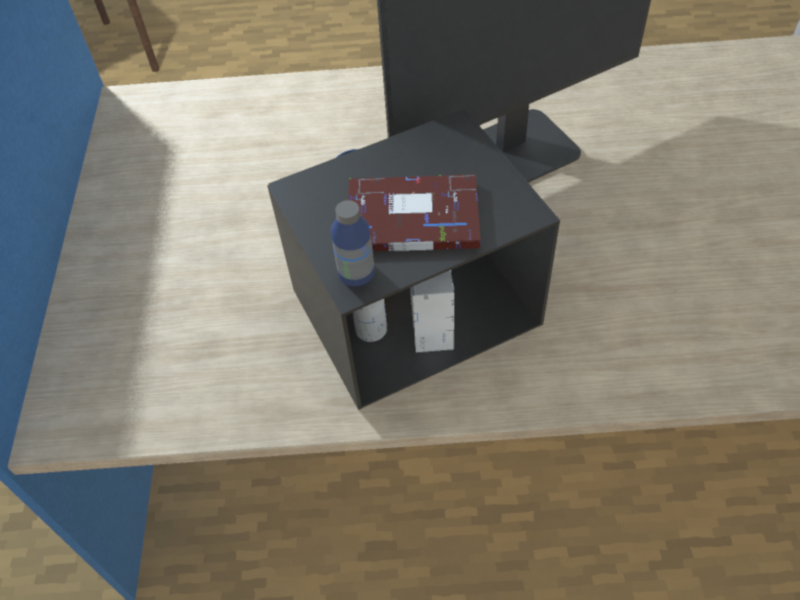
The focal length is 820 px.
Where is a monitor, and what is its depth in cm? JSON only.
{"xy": [501, 65], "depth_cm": 144.4}
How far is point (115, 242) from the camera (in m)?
1.557
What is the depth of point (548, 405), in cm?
130.6
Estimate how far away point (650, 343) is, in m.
1.366
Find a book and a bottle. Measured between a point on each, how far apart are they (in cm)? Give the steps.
Book: pixel (419, 211), depth ≈ 118.7 cm
Bottle: pixel (352, 245), depth ≈ 106.3 cm
Offset across the image ≈ 10.6 cm
Depth offset = 118.7 − 106.3 = 12.4 cm
Distance = √(offset across the image² + depth offset²) = √(10.6² + 12.4²) = 16.3 cm
